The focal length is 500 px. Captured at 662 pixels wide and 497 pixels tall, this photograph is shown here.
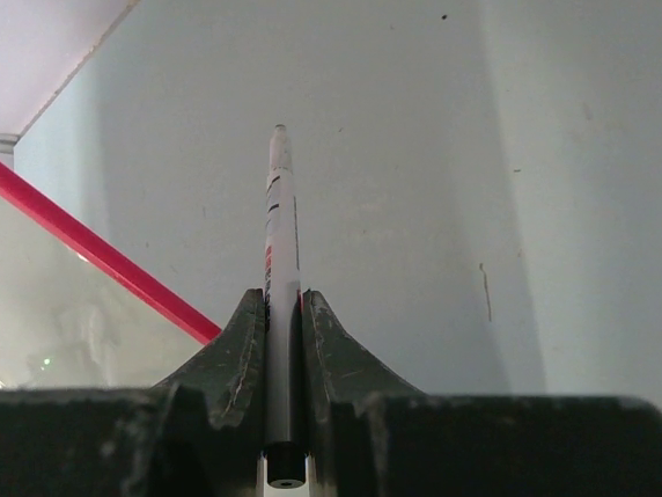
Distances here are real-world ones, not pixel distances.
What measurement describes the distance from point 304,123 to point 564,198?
163mm

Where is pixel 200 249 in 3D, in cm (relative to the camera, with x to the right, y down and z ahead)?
(-10.6, 0.1, 39.8)

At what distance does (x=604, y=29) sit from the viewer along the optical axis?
195 mm

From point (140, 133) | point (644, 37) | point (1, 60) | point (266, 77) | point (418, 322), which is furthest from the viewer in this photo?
point (1, 60)

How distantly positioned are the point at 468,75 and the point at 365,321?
13.4cm

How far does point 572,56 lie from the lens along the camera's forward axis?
203 mm

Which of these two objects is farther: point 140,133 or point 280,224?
point 140,133

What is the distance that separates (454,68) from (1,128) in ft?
2.967

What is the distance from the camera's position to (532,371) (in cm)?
21.1

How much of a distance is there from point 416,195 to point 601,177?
8.3cm

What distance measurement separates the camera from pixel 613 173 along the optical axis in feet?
0.632

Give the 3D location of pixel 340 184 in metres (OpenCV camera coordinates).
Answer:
(0.005, -0.037, 0.289)

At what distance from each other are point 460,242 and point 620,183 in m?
0.069

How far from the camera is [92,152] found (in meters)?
0.577

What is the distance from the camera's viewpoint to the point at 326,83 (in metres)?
0.299

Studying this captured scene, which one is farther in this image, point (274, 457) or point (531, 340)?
point (531, 340)

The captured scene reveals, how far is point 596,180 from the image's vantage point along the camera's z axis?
7.74 inches

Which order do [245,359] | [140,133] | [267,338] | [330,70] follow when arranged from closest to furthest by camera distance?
[245,359], [267,338], [330,70], [140,133]

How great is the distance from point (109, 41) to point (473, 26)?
0.468 m

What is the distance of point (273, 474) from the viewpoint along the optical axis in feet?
0.319

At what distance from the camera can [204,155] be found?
396 mm

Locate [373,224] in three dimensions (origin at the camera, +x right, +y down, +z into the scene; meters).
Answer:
(0.022, -0.013, 0.273)
